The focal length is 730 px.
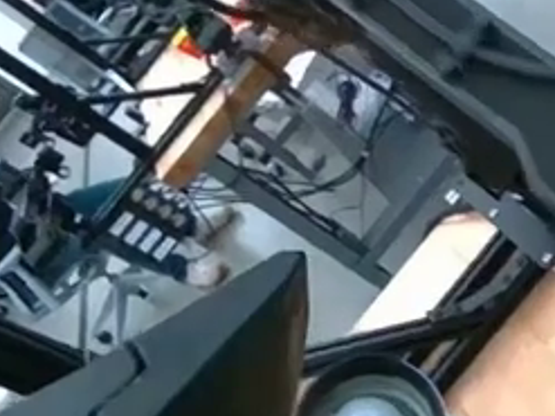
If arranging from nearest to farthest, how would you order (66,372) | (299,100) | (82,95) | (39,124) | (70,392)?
(70,392) < (66,372) < (82,95) < (39,124) < (299,100)

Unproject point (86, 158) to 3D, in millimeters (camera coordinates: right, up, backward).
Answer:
(-545, 151, -2299)

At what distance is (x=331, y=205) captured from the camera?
98.45 inches

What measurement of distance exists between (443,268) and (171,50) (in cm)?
198.0

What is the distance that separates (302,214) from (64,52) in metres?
1.347

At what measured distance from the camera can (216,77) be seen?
1.965 metres

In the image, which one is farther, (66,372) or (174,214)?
(174,214)

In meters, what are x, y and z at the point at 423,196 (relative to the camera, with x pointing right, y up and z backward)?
(0.429, 0.033, -2.111)

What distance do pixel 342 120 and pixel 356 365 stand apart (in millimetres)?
2323

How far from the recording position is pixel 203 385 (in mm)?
73

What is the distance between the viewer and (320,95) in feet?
10.120

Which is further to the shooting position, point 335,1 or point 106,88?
point 106,88

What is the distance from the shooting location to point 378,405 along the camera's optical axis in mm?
546

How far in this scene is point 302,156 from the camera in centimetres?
313.5

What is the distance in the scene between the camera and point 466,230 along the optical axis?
78.6cm

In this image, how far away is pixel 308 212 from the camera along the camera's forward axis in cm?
209.3

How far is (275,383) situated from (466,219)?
73.8cm

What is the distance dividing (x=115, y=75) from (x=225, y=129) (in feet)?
3.453

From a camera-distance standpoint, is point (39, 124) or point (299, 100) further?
point (299, 100)

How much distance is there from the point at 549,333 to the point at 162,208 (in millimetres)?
1556

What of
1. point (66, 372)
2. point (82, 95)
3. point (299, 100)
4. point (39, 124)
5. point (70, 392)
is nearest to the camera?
point (70, 392)

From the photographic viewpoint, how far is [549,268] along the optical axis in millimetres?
647

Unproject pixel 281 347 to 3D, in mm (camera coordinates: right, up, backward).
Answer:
(1, -17, -95)
